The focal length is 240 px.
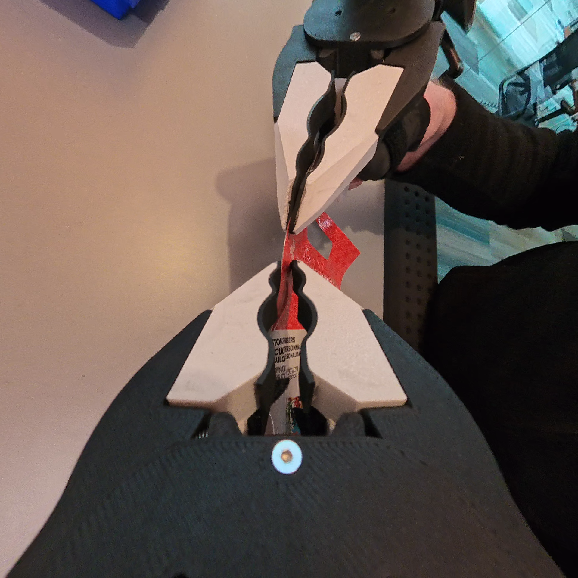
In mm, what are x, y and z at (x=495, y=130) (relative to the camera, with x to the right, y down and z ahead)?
(223, -171, 261)

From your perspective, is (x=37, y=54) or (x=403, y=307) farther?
(x=403, y=307)

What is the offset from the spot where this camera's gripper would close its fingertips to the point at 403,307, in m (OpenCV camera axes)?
(0.157, 0.040, 0.181)

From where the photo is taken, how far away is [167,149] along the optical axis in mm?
244

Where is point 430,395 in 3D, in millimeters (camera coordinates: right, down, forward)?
(38, 28, 65)

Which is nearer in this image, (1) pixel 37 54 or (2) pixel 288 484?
(2) pixel 288 484

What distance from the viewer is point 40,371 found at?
0.181 metres

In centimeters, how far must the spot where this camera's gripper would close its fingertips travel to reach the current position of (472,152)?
26.4

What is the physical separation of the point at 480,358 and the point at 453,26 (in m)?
3.909

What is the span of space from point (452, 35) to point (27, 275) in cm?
402.6

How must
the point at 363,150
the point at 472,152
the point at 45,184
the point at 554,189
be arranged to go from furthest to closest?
the point at 554,189 > the point at 472,152 > the point at 45,184 > the point at 363,150

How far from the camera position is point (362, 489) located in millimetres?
45

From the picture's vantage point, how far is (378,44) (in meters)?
0.133

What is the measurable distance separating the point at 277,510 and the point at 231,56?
410 millimetres

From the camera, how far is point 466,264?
2.245 meters

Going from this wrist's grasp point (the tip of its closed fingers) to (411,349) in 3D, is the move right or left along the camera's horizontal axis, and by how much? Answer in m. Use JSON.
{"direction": "right", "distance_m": 0.039}

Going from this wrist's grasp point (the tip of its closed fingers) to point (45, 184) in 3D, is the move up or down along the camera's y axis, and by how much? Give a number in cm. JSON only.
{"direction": "up", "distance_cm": 7.0}

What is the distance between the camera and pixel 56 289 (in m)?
0.192

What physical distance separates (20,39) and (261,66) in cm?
23.1

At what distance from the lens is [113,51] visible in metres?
0.235

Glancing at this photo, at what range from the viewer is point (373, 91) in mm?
129

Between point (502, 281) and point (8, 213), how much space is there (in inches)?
19.71

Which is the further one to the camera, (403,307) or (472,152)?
(403,307)

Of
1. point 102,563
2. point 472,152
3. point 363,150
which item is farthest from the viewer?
point 472,152

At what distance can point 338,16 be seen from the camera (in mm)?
142

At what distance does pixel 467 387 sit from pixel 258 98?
1.425 feet

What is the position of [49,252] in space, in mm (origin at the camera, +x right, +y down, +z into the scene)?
(-191, -29, 193)
